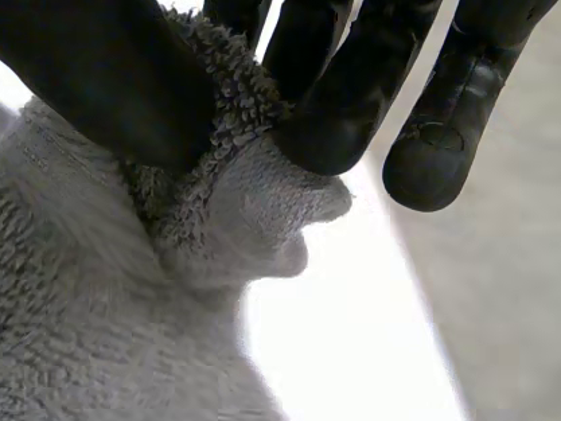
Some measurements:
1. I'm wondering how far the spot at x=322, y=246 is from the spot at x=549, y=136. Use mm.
323 mm.
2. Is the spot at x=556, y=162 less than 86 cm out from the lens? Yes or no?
Yes.
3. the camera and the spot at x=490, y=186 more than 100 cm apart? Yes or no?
No.
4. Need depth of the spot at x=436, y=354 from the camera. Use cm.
58.5 cm.
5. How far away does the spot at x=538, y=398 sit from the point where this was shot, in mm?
543 mm.
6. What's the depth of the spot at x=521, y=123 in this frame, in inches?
25.0 in.
